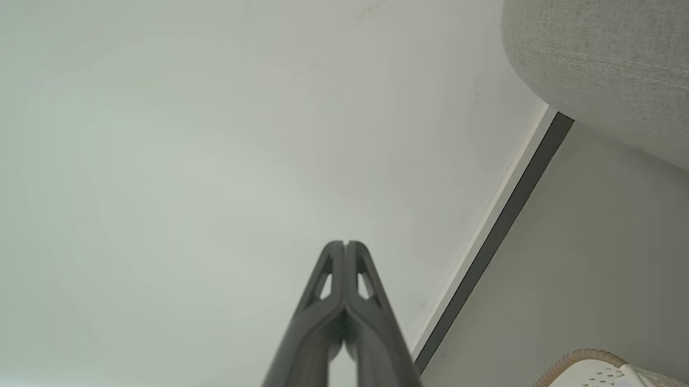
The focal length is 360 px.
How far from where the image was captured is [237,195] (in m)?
0.694

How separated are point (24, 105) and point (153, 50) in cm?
24.1

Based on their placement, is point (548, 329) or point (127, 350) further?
point (127, 350)

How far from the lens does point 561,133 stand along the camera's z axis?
67.7 cm

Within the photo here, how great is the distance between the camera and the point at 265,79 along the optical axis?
612 millimetres

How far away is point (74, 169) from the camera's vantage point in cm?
64.9

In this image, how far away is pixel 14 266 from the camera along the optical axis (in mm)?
721

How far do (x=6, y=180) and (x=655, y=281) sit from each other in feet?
3.490

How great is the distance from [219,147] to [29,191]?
0.368 metres

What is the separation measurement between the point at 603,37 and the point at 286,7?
457 millimetres

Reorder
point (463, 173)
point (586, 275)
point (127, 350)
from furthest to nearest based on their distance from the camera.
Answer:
1. point (127, 350)
2. point (463, 173)
3. point (586, 275)

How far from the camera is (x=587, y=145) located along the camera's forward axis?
2.094ft

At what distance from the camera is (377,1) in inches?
22.62

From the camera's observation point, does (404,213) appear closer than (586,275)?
No

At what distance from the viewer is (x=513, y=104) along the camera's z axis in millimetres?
653

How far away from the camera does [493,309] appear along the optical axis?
0.756m

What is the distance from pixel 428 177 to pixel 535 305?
316 mm

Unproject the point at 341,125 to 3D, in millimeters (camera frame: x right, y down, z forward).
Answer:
(-7, -119, 651)

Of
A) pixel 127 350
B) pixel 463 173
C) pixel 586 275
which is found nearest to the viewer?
pixel 586 275

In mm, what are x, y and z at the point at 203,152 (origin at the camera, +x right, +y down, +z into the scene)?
(-253, -71, 656)

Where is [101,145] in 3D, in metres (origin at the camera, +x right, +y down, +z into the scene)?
(-0.425, -0.083, 0.636)

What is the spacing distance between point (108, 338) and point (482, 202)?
0.911 metres

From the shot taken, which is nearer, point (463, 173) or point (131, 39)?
point (131, 39)
